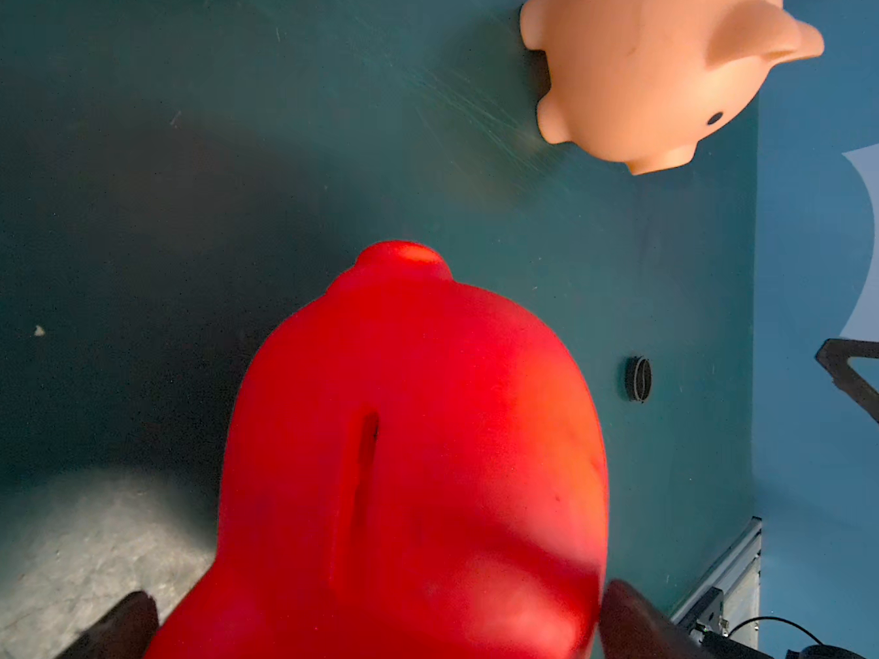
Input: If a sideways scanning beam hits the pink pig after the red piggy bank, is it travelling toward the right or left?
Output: right
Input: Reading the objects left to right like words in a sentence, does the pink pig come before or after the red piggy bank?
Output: after
